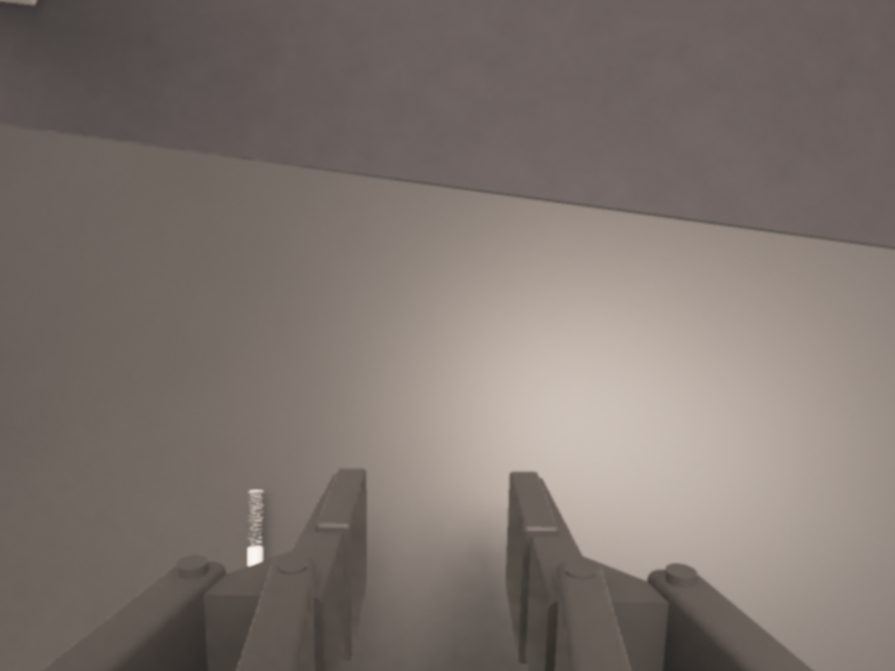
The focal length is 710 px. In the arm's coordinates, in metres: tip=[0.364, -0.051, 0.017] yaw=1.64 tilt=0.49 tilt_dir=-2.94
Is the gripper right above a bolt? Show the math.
Bolt: pixel (255, 527)
Where the gripper would land: (447, 534)
Offset right in the picture ≈ -0.052 m
Offset up in the picture ≈ 0.002 m
Picture right, in the arm's axes = (cos(yaw), sin(yaw)) = (cos(1.64), sin(1.64)) = (-0.069, 0.998)
Picture up, in the arm's axes = (-sin(yaw), cos(yaw)) = (-0.998, -0.069)
Move = offset right · picture right + offset up · picture up = -0.052 · (-0.069, 0.998) + 0.002 · (-0.998, -0.069) = (0.002, -0.052) m
New position = tip + move = (0.364, -0.051) + (0.002, -0.052) = (0.366, -0.103) m
Distance to move = √(0.002² + (-0.052)²) = 0.052 m
Lined up (within 0.02 m)? 0.052 ≥ 0.02, so no
